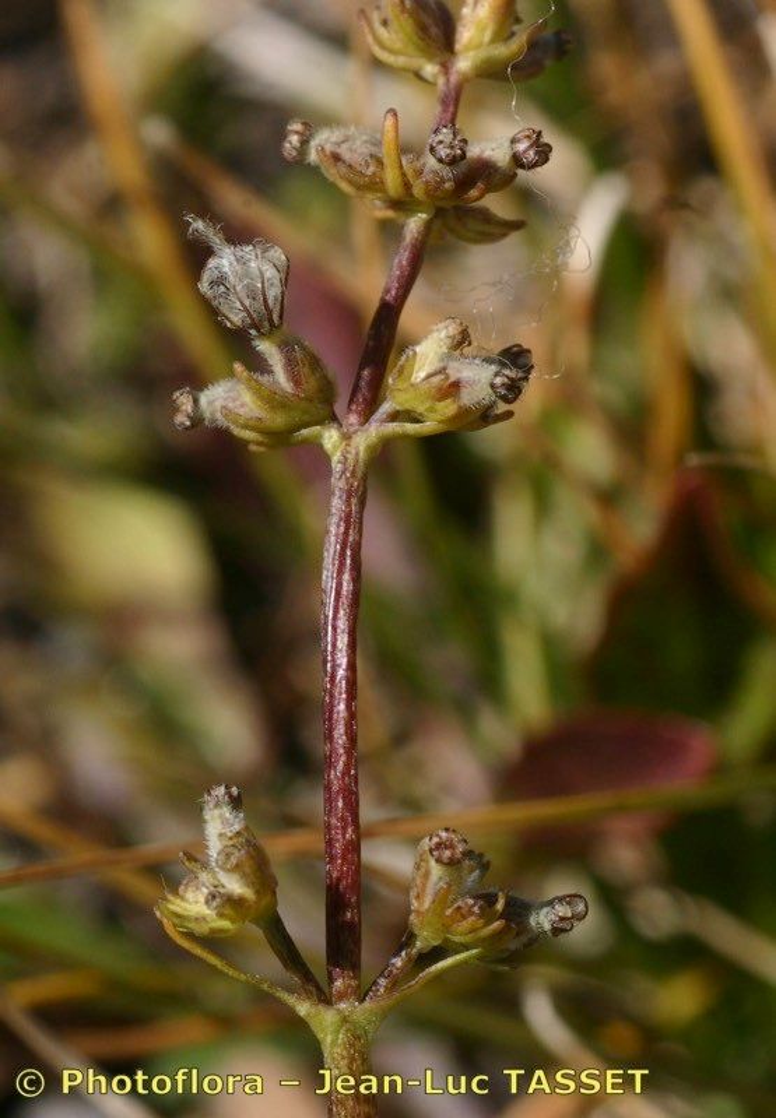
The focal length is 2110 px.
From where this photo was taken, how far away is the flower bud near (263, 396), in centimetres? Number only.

7.4

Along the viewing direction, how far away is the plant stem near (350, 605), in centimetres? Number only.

7.3

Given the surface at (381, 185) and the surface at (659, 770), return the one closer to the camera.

surface at (381, 185)

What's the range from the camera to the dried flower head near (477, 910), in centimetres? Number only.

7.1

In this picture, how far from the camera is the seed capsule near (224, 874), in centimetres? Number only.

7.1

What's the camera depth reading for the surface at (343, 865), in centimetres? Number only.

7.1

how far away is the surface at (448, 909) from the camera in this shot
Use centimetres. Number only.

7.1

